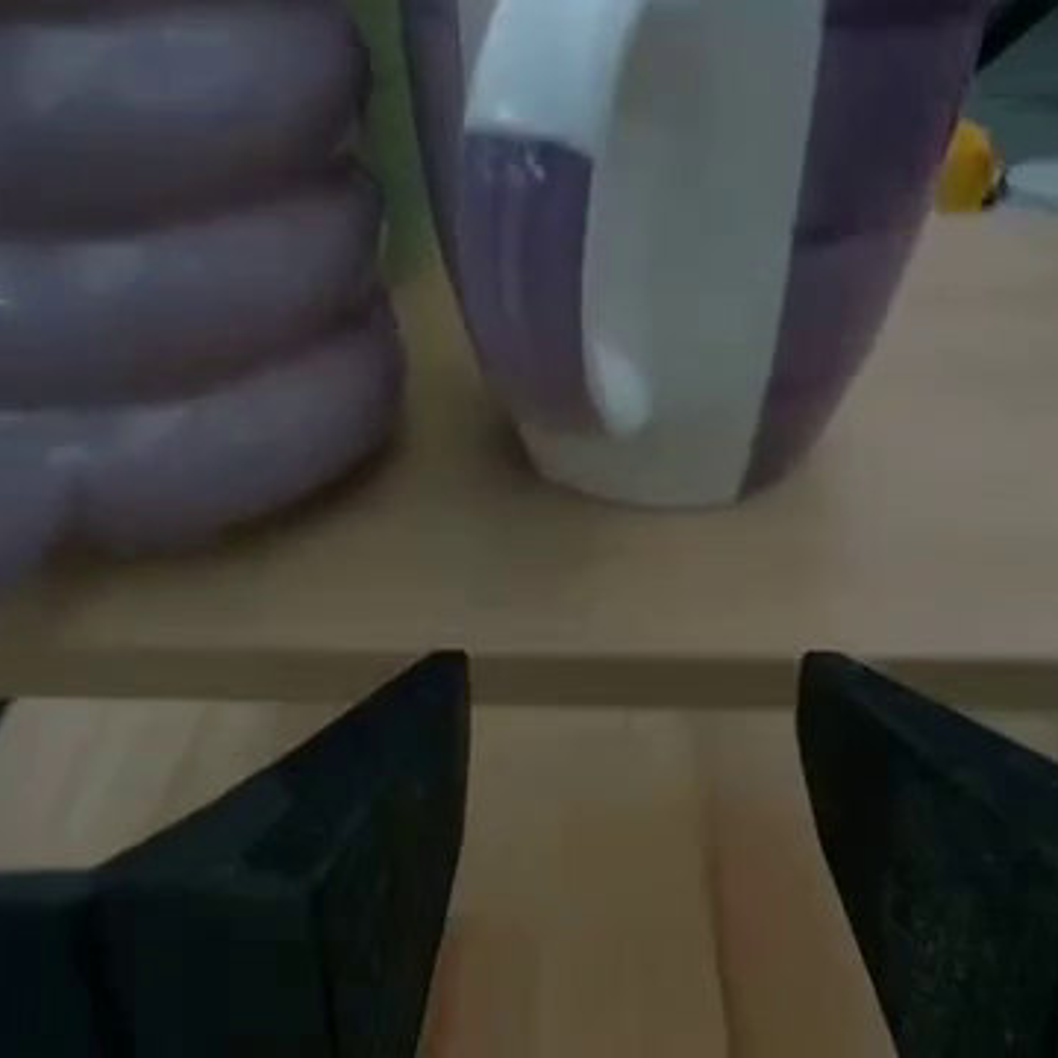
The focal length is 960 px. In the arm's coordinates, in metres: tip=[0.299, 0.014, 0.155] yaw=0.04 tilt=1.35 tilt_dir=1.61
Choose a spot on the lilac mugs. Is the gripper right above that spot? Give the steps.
Lilac mugs: pixel (63, 327)
Where the gripper would land: (649, 801)
Offset right in the image ≈ -0.074 m
Offset up in the image ≈ 0.034 m
Image right, in the arm's axes = (cos(yaw), sin(yaw)) = (cos(0.04), sin(0.04)) = (0.999, 0.040)
Image up, in the arm's axes = (-sin(yaw), cos(yaw)) = (-0.040, 0.999)
Move = offset right × image right + offset up × image up = -0.074 × (0.999, 0.040) + 0.034 × (-0.040, 0.999) = (-0.075, 0.031) m
Target = tip + move = (0.299, 0.014) + (-0.075, 0.031) = (0.224, 0.045) m
Length of the move = √((-0.075)² + 0.031²) = 0.081 m
Lined up (within 0.02 m)? 0.081 ≥ 0.02, so no
